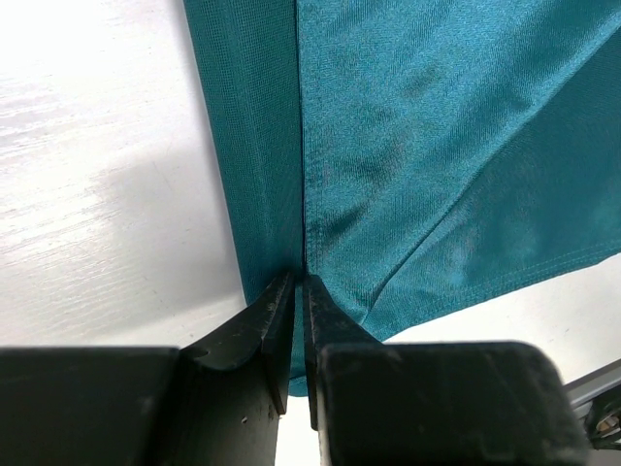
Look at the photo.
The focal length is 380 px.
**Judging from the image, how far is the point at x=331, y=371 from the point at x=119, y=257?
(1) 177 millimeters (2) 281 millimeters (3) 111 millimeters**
3

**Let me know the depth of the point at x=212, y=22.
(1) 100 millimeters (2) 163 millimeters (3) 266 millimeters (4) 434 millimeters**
1

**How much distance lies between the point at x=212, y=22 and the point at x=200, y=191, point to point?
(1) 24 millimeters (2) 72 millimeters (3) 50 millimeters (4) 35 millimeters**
3

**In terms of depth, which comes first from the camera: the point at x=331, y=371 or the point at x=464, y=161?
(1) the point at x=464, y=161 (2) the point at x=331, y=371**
2

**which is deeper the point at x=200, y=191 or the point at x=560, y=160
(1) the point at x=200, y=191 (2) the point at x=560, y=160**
2

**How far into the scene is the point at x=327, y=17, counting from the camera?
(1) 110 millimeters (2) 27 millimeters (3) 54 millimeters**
1

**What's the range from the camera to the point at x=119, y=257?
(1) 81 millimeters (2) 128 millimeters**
2

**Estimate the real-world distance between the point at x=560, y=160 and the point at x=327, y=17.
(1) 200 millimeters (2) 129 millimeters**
2

